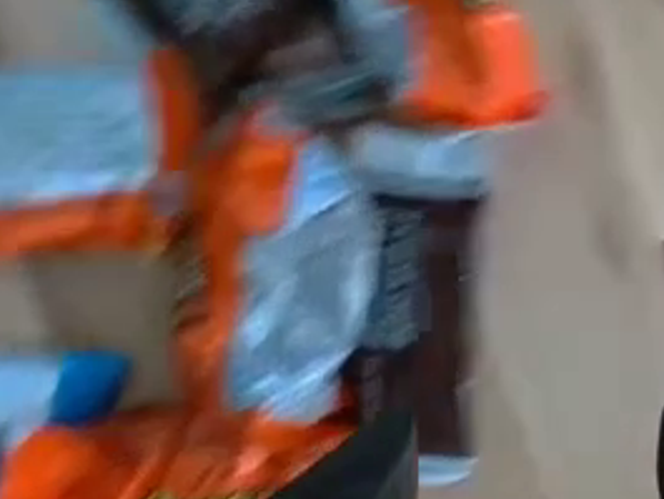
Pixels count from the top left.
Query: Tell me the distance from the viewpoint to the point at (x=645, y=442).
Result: 0.186 m or so.
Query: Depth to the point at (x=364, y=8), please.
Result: It's about 0.164 m away.
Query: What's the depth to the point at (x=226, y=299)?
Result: Approximately 0.166 m.
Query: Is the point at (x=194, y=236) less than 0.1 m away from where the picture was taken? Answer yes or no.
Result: no
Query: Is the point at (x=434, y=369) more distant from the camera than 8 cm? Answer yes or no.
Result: yes
